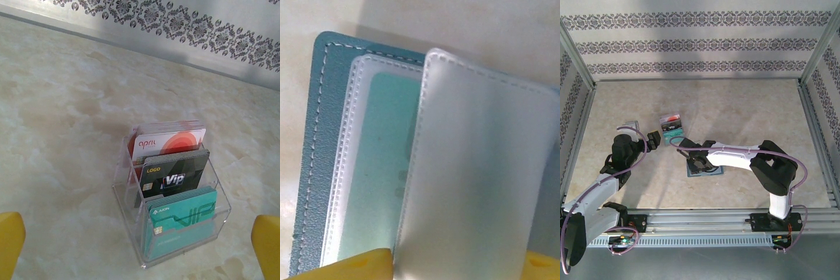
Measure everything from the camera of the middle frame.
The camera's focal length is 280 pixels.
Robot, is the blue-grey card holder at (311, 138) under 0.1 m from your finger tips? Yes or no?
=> yes
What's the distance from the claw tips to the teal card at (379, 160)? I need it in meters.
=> approx. 0.041 m
